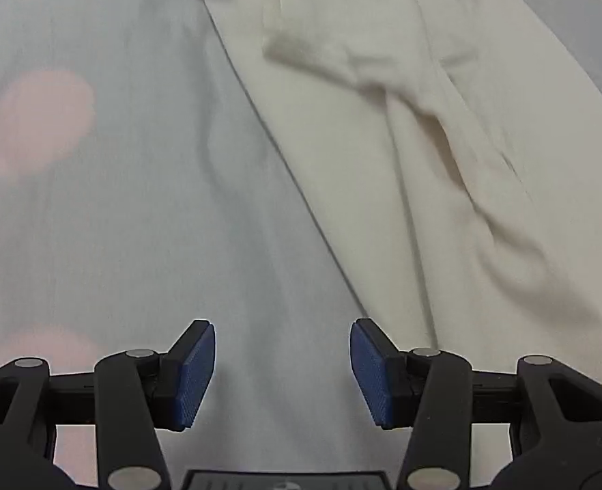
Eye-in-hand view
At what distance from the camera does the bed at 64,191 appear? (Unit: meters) approx. 0.224 m
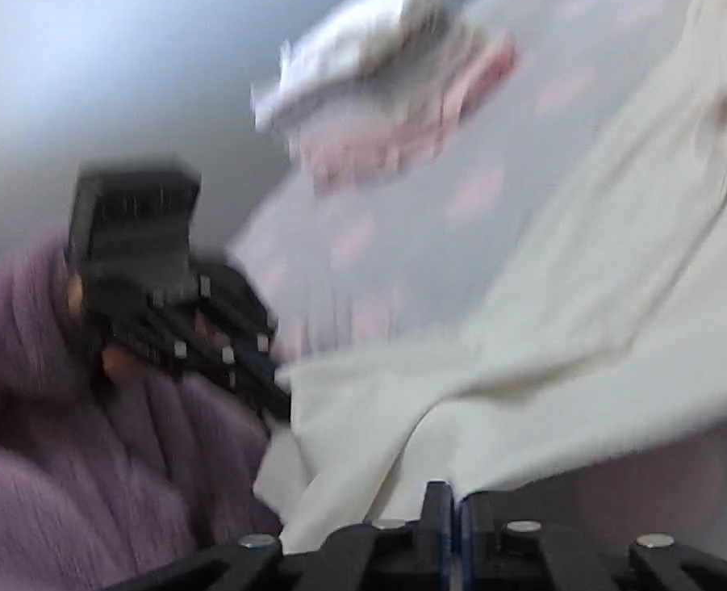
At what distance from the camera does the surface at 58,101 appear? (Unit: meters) approx. 1.783 m
